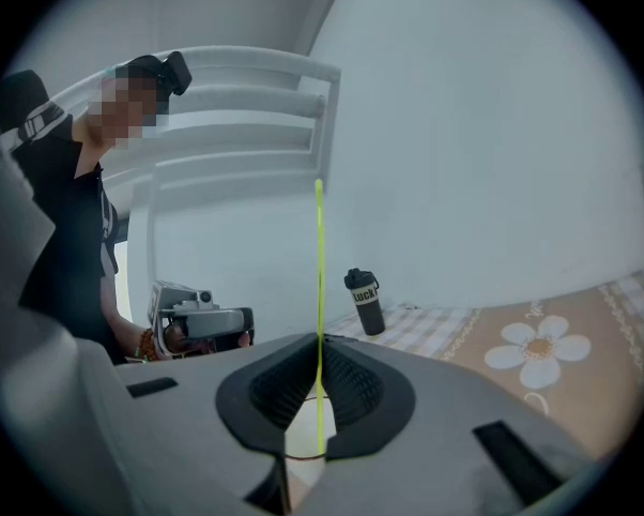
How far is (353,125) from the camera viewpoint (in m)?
0.59

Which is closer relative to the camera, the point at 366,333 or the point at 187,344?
the point at 187,344

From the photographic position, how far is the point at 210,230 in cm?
64.7

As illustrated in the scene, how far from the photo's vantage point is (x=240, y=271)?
0.66m

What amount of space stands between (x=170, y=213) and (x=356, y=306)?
91.4cm

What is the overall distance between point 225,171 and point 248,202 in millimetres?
252

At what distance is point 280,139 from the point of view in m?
0.89

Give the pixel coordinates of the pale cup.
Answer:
(299, 457)

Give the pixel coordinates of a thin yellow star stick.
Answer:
[320,262]

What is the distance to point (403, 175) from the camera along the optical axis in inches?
18.54

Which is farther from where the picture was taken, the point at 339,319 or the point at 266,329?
the point at 339,319

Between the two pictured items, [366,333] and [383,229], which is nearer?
[366,333]

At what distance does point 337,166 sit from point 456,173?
57.9cm

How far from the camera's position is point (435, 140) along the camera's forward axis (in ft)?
1.12

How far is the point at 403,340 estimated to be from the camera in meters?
0.36

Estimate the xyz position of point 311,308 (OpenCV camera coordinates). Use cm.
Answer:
(-4.7, 23.8, 73.5)

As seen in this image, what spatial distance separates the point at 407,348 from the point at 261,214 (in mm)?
790

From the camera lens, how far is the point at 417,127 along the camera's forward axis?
37.2 centimetres

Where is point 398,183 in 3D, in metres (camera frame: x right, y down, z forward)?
(0.266, -0.257, 0.499)
